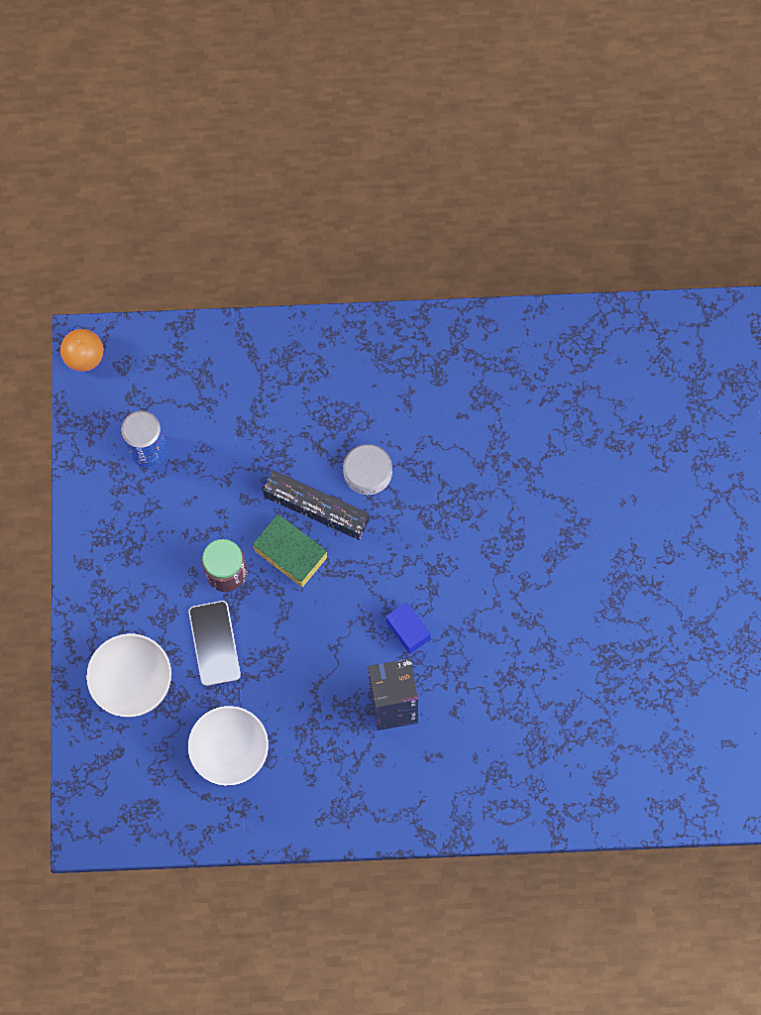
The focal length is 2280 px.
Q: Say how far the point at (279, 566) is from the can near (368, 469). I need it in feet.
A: about 0.8 ft
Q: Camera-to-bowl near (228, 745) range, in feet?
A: about 12.7 ft
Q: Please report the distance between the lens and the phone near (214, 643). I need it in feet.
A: about 12.8 ft
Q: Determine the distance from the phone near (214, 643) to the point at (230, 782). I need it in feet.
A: about 0.8 ft
